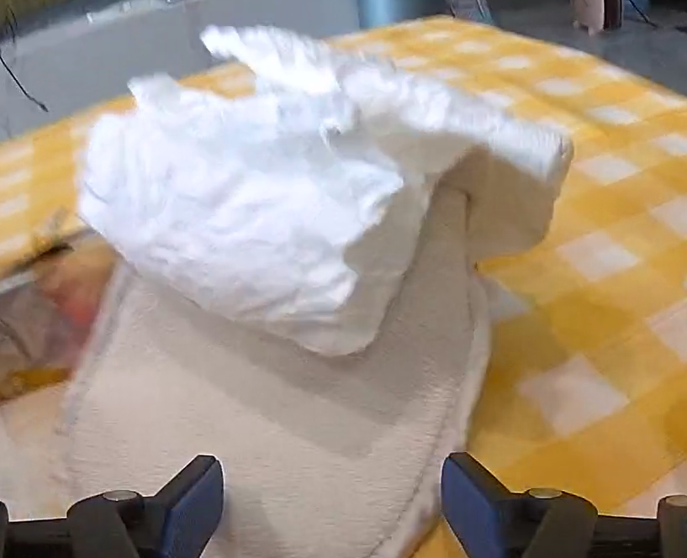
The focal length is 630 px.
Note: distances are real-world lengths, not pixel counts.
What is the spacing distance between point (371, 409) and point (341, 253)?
50 millimetres

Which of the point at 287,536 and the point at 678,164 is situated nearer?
the point at 287,536

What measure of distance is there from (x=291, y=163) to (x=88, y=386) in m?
0.098

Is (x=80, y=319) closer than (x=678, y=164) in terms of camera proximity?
Yes

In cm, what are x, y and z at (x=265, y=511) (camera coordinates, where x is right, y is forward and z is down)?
(-2.0, 15.4, 6.0)

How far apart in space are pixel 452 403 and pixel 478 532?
0.070m

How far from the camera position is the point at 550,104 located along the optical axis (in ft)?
1.181

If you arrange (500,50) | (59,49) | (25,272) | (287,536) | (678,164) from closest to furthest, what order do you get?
(287,536)
(25,272)
(678,164)
(500,50)
(59,49)

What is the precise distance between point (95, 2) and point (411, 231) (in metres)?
1.645

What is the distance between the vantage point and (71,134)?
0.412m

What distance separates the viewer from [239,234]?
15.6 centimetres

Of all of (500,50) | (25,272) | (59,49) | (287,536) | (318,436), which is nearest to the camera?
(287,536)

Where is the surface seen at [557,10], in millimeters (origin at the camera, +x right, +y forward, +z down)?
(747, 1977, -949)

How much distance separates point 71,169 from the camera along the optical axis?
36.0 centimetres

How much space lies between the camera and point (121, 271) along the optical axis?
200 mm

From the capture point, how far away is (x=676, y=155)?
0.980 ft

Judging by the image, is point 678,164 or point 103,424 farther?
point 678,164

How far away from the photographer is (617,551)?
3.19 inches

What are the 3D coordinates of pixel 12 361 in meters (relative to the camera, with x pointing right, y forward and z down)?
(-0.119, 0.203, 0.029)

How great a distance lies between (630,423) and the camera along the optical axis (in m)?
0.171

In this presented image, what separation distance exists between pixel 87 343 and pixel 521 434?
0.461ft

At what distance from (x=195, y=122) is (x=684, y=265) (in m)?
0.191

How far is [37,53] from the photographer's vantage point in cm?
126.0
